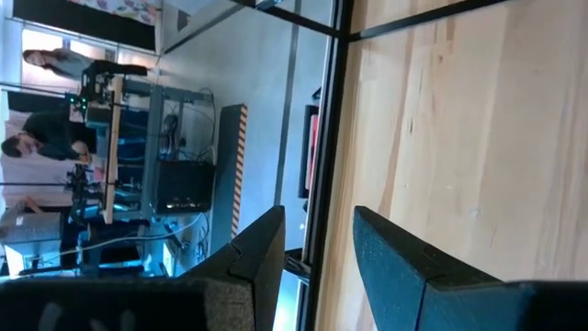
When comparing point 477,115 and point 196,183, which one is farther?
point 196,183

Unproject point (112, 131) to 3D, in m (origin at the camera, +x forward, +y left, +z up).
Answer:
(2.345, 1.458, 0.293)

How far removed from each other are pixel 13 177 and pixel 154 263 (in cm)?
164.8

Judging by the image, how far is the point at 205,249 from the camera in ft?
9.975

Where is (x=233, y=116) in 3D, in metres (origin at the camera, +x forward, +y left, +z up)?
(2.664, 0.556, 0.462)

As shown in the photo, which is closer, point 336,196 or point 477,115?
point 477,115

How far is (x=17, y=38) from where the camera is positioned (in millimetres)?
3461

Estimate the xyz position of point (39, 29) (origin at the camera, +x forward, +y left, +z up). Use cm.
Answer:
(373.2, 324.4, 174.8)

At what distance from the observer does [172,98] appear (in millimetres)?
2947

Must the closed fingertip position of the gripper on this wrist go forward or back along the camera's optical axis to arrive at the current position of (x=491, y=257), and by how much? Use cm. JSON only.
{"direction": "forward", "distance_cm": 14.5}

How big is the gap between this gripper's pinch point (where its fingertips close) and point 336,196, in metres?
0.299

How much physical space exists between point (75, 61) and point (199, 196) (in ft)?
7.593

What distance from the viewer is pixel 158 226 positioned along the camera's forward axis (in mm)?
3569

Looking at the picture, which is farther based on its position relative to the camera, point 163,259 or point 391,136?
point 163,259

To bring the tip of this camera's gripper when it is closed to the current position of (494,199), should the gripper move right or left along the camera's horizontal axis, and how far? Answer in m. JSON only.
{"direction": "right", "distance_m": 0.162}

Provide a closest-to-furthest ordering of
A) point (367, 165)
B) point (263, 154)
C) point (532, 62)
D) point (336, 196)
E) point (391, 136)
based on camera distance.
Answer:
point (532, 62) < point (391, 136) < point (367, 165) < point (336, 196) < point (263, 154)

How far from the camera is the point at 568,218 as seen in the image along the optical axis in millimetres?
218

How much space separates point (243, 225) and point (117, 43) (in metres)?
3.546

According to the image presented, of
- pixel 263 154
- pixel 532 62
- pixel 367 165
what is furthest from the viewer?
pixel 263 154

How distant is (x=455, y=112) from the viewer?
0.935 feet

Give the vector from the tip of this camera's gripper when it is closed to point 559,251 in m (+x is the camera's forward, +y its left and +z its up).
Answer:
(0.110, -0.187, -0.043)

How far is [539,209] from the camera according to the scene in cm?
23.0

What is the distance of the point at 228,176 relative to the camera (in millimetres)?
2692

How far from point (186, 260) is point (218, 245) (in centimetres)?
94.1

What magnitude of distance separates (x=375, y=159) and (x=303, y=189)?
29.74 inches

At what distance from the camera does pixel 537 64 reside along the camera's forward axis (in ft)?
0.774

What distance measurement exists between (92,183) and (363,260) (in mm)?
3381
